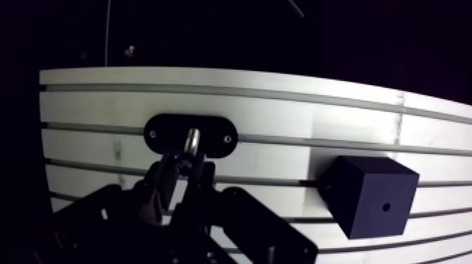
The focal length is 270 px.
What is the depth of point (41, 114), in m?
0.293
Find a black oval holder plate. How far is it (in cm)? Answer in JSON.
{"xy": [168, 128], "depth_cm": 28.4}
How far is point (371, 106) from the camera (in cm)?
29.5
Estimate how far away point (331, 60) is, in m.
0.282
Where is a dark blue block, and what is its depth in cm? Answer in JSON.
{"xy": [367, 183], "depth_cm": 23.6}
